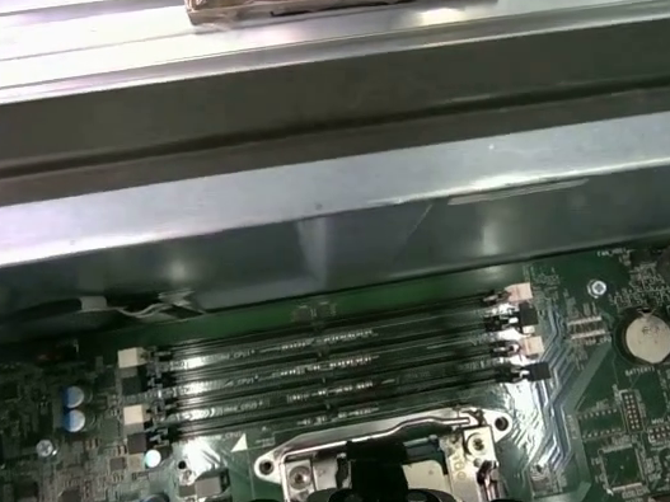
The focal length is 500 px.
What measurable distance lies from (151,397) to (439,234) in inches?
4.88

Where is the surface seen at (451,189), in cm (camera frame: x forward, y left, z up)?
(6.0, -1.4, 0.7)

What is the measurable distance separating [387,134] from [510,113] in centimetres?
1.6

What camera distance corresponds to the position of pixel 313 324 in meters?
0.205

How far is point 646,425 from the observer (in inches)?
7.86

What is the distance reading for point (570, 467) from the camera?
0.196 meters

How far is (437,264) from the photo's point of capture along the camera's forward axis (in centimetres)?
19.4

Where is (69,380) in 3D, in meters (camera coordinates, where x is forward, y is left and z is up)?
(0.200, 0.106, -0.052)

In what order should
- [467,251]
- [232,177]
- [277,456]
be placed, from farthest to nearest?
[277,456]
[467,251]
[232,177]

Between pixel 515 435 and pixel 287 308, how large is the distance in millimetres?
106

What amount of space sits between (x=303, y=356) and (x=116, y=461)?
0.273ft

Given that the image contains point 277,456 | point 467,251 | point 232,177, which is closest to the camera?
point 232,177

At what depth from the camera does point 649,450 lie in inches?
7.79

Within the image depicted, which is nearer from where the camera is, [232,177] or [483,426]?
[232,177]

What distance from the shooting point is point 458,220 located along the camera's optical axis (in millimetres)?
124

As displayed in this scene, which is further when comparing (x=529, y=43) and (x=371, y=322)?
(x=371, y=322)

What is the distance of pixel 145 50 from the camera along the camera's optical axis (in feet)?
0.843

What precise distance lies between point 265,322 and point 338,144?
0.153 m

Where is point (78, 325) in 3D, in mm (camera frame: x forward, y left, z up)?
(191, 98, -29)

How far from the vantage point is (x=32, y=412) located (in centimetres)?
19.8

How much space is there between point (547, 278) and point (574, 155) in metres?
0.164

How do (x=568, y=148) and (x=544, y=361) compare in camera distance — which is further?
(x=544, y=361)

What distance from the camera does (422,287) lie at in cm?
20.8
